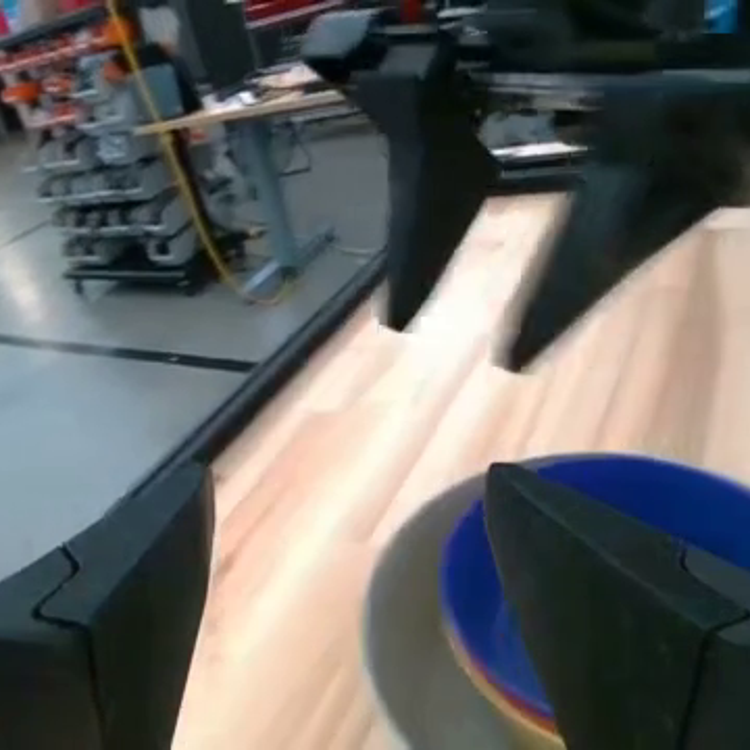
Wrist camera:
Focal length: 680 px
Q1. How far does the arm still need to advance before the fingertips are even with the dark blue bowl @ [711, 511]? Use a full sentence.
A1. Measured along the approach axis, the fingertips are short of the dark blue bowl @ [711, 511] by 110 mm.

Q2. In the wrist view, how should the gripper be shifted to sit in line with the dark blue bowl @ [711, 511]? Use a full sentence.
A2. The in-plane displacement between the gripper axis and the dark blue bowl @ [711, 511] amounts to 137 mm to the right and 68 mm down.

